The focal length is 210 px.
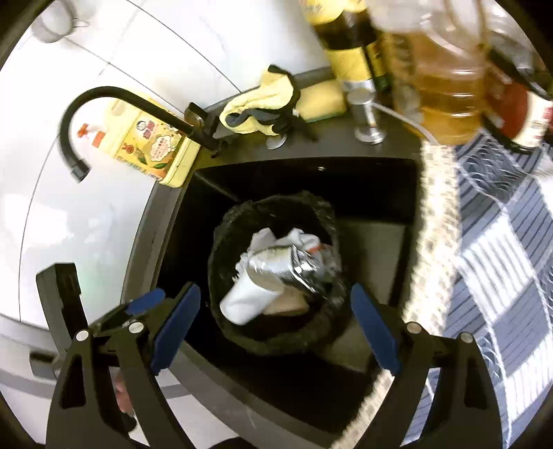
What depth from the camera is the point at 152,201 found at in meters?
0.42

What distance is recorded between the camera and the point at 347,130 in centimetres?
23.5

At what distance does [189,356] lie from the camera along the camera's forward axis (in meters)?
0.26

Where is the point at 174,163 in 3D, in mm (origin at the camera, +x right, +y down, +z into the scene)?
(-201, -131, 381)

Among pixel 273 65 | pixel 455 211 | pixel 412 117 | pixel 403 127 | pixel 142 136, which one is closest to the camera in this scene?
pixel 455 211

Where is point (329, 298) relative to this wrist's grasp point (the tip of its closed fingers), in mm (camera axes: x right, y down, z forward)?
(66, 48, 111)

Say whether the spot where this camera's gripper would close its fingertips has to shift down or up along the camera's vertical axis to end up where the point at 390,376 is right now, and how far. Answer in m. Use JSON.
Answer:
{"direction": "down", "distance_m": 0.092}

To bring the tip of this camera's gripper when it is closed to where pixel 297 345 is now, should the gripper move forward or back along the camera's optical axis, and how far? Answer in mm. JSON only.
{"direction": "forward", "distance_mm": 100}

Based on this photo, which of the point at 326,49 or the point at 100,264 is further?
the point at 100,264

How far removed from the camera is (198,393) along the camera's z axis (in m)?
0.24

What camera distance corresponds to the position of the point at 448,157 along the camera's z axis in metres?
0.15

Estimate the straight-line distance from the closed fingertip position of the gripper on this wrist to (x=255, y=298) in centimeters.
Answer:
17.9

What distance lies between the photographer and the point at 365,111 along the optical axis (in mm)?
174

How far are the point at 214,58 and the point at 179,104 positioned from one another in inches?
7.10

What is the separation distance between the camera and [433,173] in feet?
0.53

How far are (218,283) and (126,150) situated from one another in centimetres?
30.4

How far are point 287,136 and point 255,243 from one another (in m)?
0.20

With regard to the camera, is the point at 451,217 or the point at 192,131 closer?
the point at 451,217

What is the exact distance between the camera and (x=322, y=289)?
27.3cm

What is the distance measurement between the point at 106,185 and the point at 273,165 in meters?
0.35

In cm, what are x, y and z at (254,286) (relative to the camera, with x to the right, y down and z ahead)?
(-2.7, 7.8, 27.9)

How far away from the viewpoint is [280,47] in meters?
0.22

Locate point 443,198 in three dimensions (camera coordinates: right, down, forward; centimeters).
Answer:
(15.9, -2.8, 15.0)

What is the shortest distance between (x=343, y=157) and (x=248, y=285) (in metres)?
0.20

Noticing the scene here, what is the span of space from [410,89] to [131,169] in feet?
1.62

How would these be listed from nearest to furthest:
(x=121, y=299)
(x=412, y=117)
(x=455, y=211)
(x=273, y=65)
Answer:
1. (x=455, y=211)
2. (x=412, y=117)
3. (x=273, y=65)
4. (x=121, y=299)

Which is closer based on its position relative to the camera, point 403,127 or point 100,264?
point 403,127
